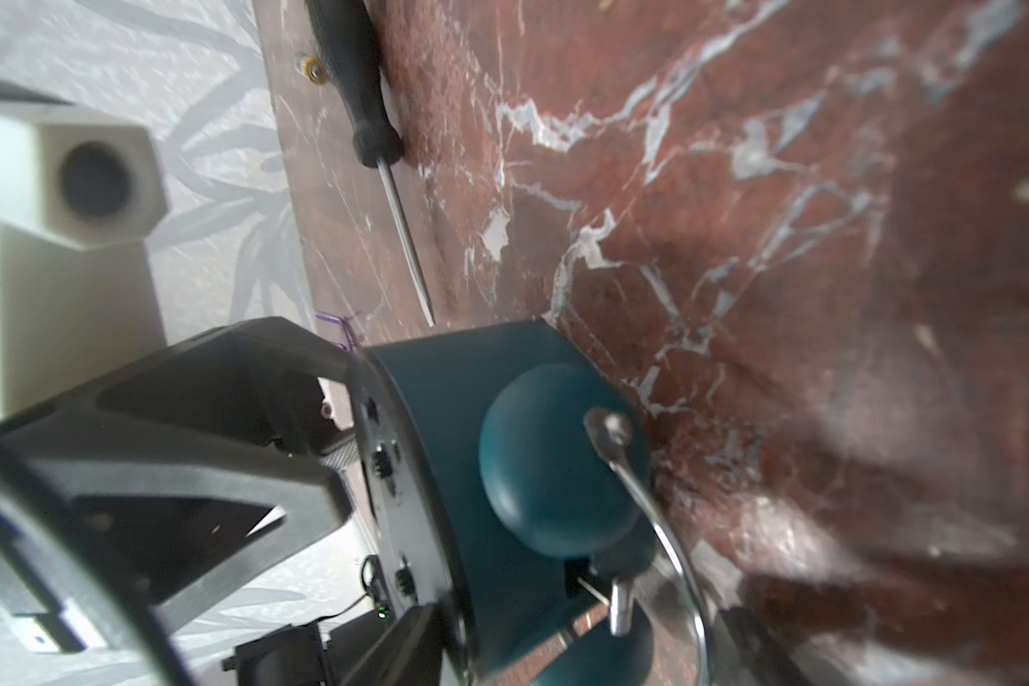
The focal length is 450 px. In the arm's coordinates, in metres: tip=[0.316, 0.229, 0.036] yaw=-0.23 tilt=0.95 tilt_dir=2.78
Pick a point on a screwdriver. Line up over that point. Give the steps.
Screwdriver: at (334, 4)
Spot straight below the gripper: (576, 624)
Error right in the picture ≈ -0.193 m
Error up in the picture ≈ 0.148 m
Picture right, in the arm's axes = (cos(yaw), sin(yaw)) = (cos(-0.23), sin(-0.23)) = (0.974, -0.228)
Picture up, in the arm's axes = (-sin(yaw), cos(yaw)) = (0.228, 0.974)
Move = error right × picture right + error up × picture up = -0.193 × (0.974, -0.228) + 0.148 × (0.228, 0.974) = (-0.154, 0.188) m
Target = tip + move = (0.316, 0.229) + (-0.154, 0.188) = (0.162, 0.417) m
Distance to move = √((-0.154)² + 0.188²) = 0.243 m
Lined up before the move (within 0.02 m)? 0.243 ≥ 0.02, so no
